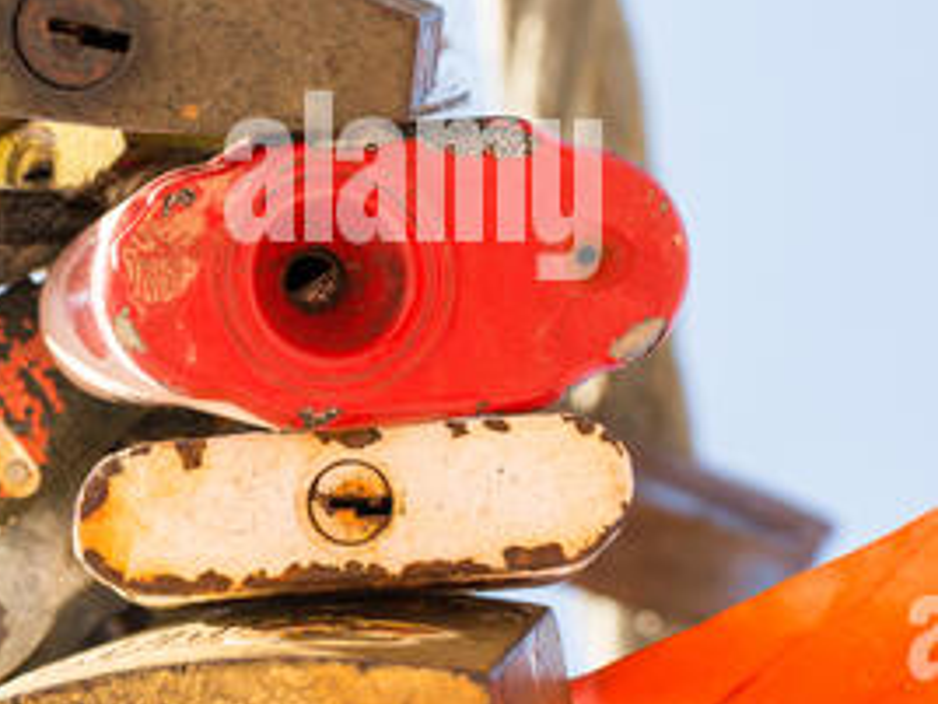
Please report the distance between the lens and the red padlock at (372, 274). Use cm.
about 30.6cm
